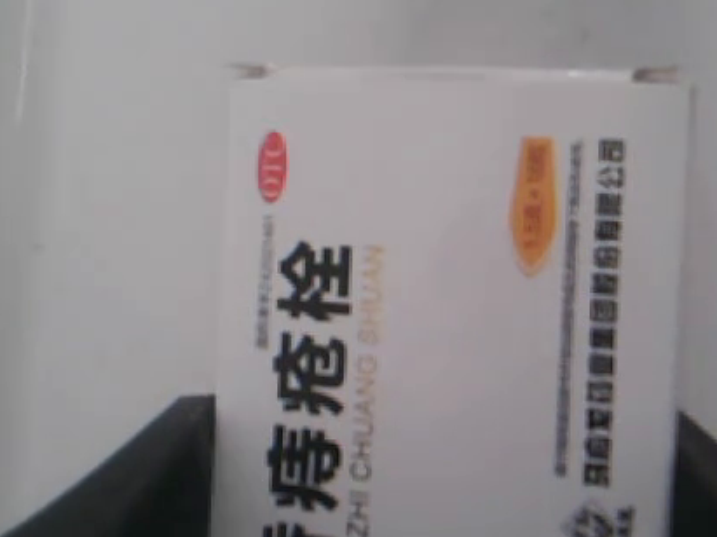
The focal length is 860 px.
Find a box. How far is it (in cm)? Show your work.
Pixel: (454, 241)
Edges: (218, 369), (671, 390)
Apparent span = √((671 − 218)² + (390 − 369)²) = 453 px
True span ≈ 5.7 cm
Distance from the camera = focal length × true span / apparent span = 860 × 5.7 / 453 = 10.8 cm
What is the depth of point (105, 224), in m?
0.171
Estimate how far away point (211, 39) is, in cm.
17.1
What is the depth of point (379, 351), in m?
0.108
